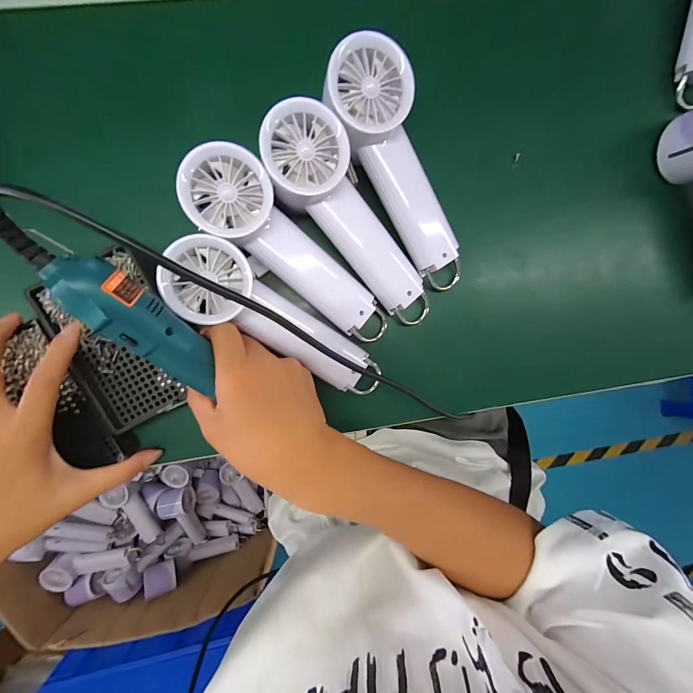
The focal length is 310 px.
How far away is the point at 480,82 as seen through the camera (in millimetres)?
413

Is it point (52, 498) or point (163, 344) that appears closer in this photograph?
point (163, 344)

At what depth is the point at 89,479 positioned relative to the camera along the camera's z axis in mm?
245

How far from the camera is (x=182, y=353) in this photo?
0.202 m

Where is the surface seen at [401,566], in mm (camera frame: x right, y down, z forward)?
(48, 192, 270)

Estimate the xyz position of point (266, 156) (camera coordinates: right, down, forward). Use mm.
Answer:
(-56, -134, 218)

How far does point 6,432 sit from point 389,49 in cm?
38.0

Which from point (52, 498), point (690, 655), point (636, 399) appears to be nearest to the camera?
point (690, 655)

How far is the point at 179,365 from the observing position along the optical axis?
0.205 metres

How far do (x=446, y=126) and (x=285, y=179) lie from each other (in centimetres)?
36.1

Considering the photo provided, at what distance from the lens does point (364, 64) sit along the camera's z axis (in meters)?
0.223

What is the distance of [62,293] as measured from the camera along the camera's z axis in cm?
16.4

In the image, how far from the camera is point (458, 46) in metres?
0.410

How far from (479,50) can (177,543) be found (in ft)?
3.728

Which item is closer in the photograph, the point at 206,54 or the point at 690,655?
the point at 690,655

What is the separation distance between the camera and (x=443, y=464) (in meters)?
0.375

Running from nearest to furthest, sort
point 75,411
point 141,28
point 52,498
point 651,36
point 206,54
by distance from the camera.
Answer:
point 52,498, point 75,411, point 651,36, point 141,28, point 206,54

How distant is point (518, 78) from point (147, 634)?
3.662 feet

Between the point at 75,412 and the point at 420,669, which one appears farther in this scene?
the point at 75,412

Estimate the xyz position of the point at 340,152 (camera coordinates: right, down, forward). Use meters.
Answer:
(-0.005, -0.144, 0.229)

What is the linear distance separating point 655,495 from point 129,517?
2.776m

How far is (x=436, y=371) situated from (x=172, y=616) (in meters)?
0.748

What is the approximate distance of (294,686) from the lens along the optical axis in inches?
8.62
